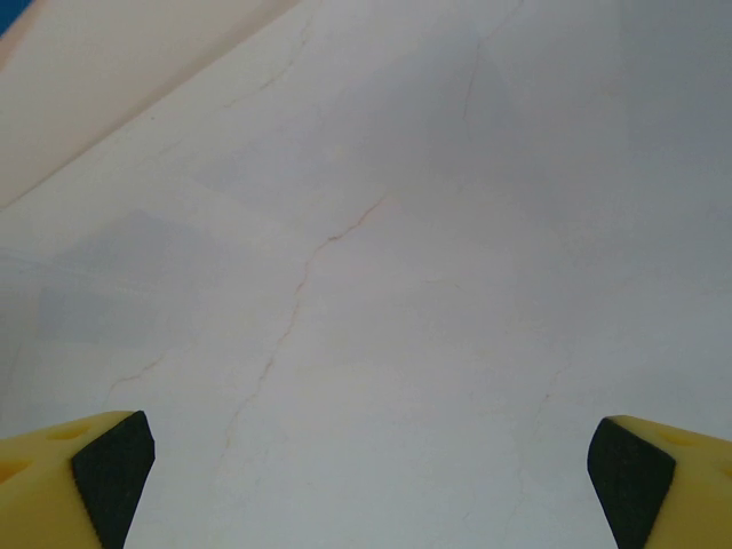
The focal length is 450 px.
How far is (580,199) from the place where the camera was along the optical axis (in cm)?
22.6

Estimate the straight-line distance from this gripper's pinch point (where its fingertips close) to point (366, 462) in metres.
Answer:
0.18

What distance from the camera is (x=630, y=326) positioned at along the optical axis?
202 millimetres

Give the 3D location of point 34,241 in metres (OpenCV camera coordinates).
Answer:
(-0.415, -0.041, 0.562)

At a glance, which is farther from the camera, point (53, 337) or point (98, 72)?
point (53, 337)

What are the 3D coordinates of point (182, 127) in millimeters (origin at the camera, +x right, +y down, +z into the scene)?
(-178, -144, 438)

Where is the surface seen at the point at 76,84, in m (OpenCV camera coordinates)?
(-0.291, -0.193, 0.450)

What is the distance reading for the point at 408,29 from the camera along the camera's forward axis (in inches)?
12.31

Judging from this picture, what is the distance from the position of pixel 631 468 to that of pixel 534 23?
0.26 metres

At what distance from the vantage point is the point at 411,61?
30.5 cm

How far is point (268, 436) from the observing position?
0.30m

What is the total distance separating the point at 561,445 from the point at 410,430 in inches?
3.03

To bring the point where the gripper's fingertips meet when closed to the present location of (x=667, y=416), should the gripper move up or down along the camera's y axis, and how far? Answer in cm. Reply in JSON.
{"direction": "down", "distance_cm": 2.6}

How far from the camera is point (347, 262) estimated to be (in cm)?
29.5

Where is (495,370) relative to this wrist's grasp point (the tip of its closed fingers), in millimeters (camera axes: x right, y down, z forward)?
(66, 15, 135)

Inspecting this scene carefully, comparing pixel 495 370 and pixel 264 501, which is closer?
pixel 495 370

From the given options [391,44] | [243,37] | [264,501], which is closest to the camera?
[264,501]

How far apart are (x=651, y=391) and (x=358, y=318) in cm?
15.6

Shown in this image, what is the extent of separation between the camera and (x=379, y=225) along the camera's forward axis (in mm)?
288

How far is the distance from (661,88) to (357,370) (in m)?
0.22

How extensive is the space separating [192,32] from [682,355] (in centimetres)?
45.0

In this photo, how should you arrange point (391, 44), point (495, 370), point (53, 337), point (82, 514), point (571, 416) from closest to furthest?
point (82, 514) < point (571, 416) < point (495, 370) < point (391, 44) < point (53, 337)

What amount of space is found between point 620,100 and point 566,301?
0.351ft

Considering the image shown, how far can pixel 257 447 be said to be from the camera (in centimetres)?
29.9

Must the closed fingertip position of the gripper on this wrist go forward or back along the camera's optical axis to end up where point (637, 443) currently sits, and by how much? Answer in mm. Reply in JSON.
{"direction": "back", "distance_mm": 17}

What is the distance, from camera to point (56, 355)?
0.47 m

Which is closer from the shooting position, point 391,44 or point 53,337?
point 391,44
